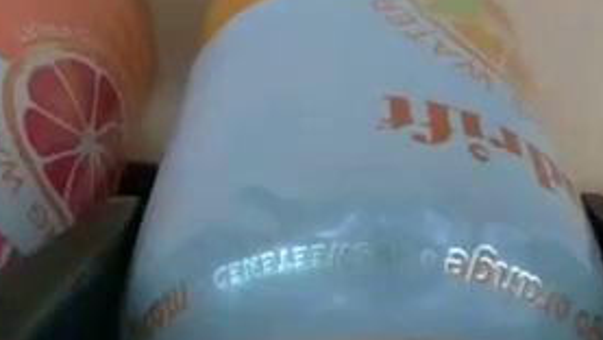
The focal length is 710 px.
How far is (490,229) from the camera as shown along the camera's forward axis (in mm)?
77

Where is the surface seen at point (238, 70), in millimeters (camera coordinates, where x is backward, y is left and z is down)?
(-103, 9, -15)

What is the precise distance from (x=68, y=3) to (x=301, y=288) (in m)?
0.102

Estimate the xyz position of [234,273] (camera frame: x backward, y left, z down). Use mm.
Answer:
(-76, 7, 11)

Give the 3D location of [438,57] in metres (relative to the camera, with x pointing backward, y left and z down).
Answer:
(-0.097, -0.019, -0.015)

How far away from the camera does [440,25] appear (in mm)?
104

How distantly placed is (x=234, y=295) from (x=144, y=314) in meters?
0.014

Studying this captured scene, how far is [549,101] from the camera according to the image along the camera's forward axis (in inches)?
7.76

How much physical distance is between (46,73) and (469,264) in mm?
92

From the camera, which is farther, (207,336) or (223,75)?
(223,75)

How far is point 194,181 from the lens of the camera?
0.291 ft

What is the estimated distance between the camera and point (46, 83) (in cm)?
13.1

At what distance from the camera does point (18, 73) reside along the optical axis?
0.417 ft

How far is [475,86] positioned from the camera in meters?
0.094

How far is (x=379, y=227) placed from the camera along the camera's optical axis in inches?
2.96

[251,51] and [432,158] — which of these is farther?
[251,51]

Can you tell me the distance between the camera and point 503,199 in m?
0.080

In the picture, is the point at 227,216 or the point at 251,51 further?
the point at 251,51

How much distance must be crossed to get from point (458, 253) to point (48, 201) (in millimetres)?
75

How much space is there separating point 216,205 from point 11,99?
2.35 inches

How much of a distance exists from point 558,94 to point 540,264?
0.130m
